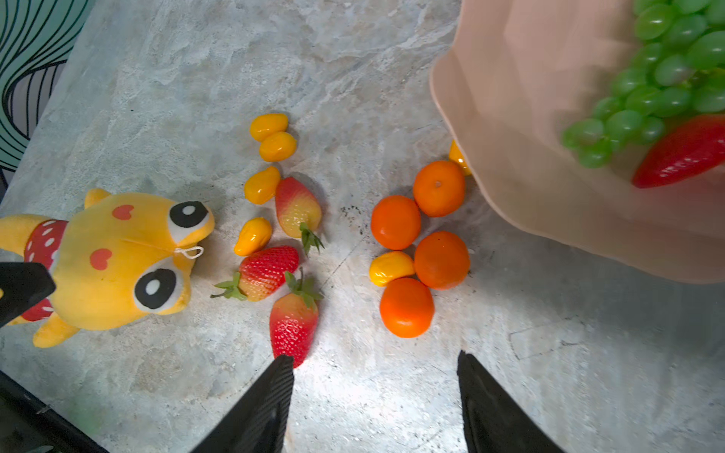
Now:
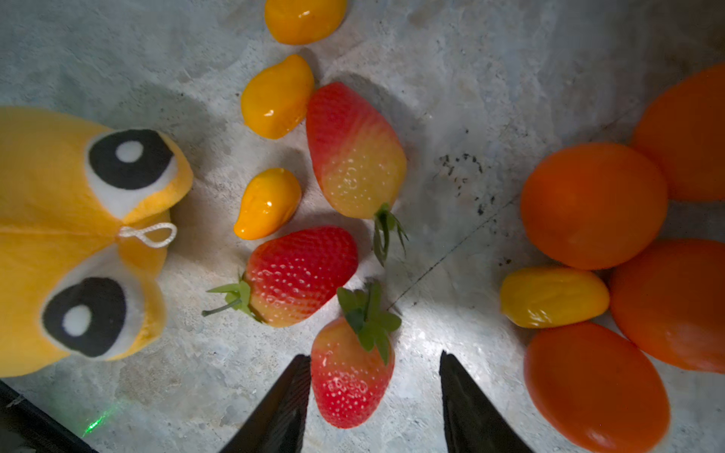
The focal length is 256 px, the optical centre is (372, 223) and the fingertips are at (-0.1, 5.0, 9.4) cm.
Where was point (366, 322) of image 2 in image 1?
[301, 291]
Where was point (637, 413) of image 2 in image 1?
[419, 309]
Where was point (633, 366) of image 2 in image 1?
[420, 291]
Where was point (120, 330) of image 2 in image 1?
[171, 293]
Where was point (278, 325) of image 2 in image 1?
[254, 299]
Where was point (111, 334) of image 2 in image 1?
[167, 295]
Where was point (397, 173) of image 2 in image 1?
[314, 213]
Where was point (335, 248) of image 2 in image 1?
[286, 254]
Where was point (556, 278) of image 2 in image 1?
[386, 255]
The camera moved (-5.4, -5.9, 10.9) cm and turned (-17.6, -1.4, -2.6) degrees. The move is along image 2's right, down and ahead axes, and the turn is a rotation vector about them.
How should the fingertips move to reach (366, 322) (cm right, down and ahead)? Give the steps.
In image 1: (301, 291)
Lens distortion: small
With the camera's turn undone = (301, 291) rotated by (17.6, 1.4, 2.6) degrees = (309, 208)
Disparity in y = 208 − 322 = -114 px
Pixels from centre = 208 − 223 = -15 px
Depth = (focal length × move down − pixels from centre × move ahead) / disparity = (256 × (-5.9) − (-15) × 10.9) / (-114) = (-1510.4 − (-163.5)) / (-114) = -1346.9 / (-114) = 11.8 cm
Right of the camera ≈ -0.3 cm
Down from the camera ≈ 4.3 cm
Offset = (right, down, depth) − fingertips = (-0.3, 4.3, 11.8) − (-0.1, 5.0, 9.4) = (-0.2, -0.7, 2.4) cm
Between the fingers? no
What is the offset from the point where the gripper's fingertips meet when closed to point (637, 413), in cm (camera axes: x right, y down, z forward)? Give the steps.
In image 1: (419, 309)
Lens distortion: small
With the camera's turn undone = (419, 309) rotated by (17.6, 1.4, 2.6) degrees = (421, 230)
Disparity in x = 421 − 637 = -216 px
Pixels from centre = 421 − 372 = 49 px
Depth = (focal length × move right − pixels from centre × move ahead) / disparity = (256 × (-5.4) − 49 × 10.9) / (-216) = (-1382.4 − 534.1) / (-216) = -1916.5 / (-216) = 8.9 cm
Right of the camera ≈ 9.3 cm
Down from the camera ≈ 6.2 cm
Offset = (right, down, depth) − fingertips = (9.3, 6.2, 8.9) − (-0.1, 5.0, 9.4) = (9.4, 1.2, -0.5) cm
Between the fingers? no
